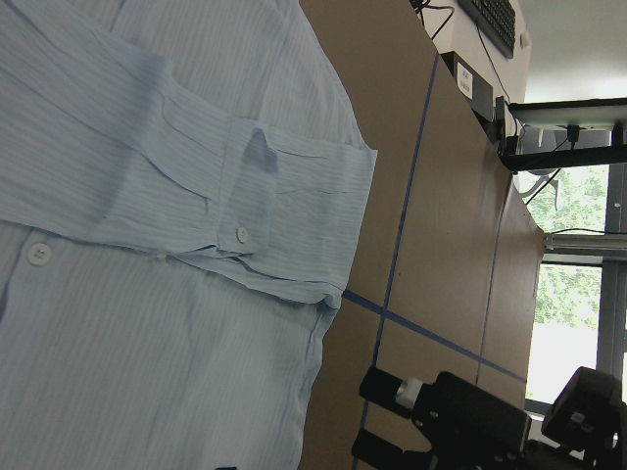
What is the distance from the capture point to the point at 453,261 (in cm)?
75.0

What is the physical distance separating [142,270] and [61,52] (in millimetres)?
141

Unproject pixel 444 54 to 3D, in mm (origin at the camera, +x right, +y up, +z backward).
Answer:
(242, 341, -846)

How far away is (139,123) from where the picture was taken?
0.30 metres

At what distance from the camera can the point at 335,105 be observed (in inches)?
18.73

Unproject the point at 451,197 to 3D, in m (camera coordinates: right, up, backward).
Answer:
(0.222, 0.066, -0.738)

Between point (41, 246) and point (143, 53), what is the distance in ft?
0.47

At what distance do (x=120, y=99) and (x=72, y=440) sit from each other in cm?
21.3

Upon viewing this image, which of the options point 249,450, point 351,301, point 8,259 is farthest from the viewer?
point 351,301

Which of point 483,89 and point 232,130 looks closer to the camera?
point 232,130

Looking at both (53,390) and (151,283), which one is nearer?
(53,390)

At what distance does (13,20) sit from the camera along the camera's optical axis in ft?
0.80

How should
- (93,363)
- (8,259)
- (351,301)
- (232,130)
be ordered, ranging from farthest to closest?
(351,301) > (232,130) > (93,363) > (8,259)

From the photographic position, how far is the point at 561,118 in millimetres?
863

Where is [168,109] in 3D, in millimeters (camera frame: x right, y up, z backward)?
(-102, 90, -319)

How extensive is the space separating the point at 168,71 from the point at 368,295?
33.5 cm

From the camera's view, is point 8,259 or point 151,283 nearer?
point 8,259

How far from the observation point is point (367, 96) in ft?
1.74

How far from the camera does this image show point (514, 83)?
1.34 metres

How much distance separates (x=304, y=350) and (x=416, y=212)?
28.7cm

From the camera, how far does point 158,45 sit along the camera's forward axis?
313mm

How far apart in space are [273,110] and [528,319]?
1.02 metres

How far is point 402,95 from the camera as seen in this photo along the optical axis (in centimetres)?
59.6
